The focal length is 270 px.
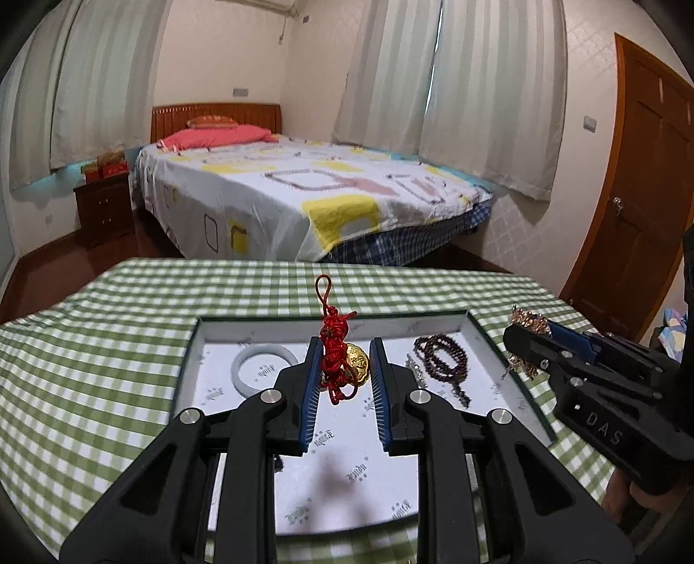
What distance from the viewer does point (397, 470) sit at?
0.175m

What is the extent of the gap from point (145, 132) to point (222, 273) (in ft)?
6.636

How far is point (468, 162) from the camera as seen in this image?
4.599 ft

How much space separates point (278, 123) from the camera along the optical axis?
2.403 metres

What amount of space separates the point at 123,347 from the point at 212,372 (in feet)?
0.421

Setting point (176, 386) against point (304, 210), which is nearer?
point (176, 386)

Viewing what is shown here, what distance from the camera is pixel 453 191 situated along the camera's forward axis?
1.195 meters

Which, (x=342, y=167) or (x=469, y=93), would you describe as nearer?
(x=342, y=167)

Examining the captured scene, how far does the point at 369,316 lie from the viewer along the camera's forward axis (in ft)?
0.976

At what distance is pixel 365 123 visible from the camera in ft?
5.794

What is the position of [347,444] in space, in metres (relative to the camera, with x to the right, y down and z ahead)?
(0.000, 0.137, 0.193)

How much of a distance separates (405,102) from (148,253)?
6.320 feet

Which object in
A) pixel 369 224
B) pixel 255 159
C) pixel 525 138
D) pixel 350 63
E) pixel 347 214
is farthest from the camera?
pixel 350 63

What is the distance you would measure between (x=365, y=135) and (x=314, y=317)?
186.7cm

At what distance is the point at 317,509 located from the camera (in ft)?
0.461

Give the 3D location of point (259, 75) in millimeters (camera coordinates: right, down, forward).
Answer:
(-878, -2055, 2004)

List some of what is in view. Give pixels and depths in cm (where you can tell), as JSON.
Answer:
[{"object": "nightstand", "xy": [104, 208]}, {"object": "gold coin", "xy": [358, 364], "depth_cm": 12.1}, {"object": "bed", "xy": [304, 195], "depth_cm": 54.7}, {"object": "open green jewelry tray", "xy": [483, 368], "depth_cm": 28.1}, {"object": "wooden door", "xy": [642, 217]}, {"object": "green checked cloth", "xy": [87, 347]}]

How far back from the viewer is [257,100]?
7.053 feet
